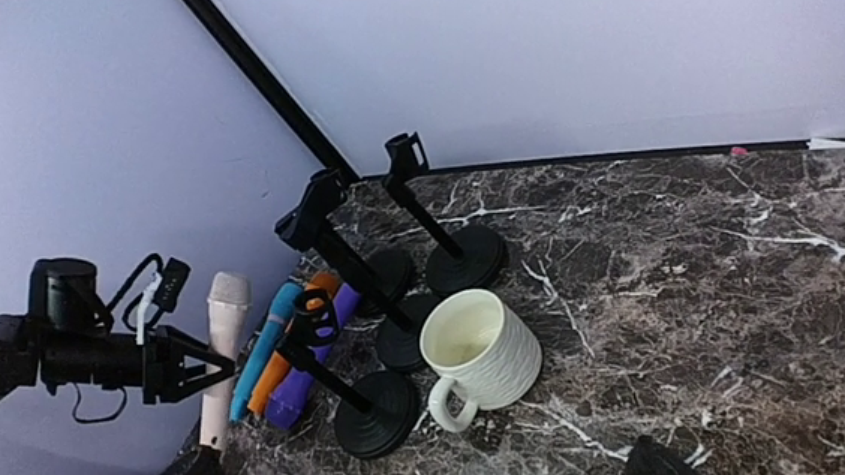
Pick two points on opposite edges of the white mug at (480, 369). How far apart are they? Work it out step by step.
True size ≈ 12.0 cm
Edge pixels: (443, 302), (501, 407)
Apparent size = √((501 - 443)² + (407 - 302)²) = 120 px
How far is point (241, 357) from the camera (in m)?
0.80
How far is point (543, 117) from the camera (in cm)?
69.0
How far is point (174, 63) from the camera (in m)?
0.79
